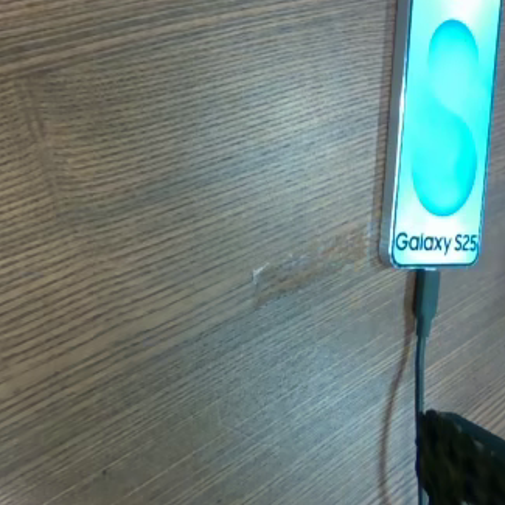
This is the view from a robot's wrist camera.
the phone lateral side relative to the gripper:
Right
the phone axial distance ahead of gripper:
19.0 centimeters
tool-frame up/down offset to the phone:
7.4 centimeters up
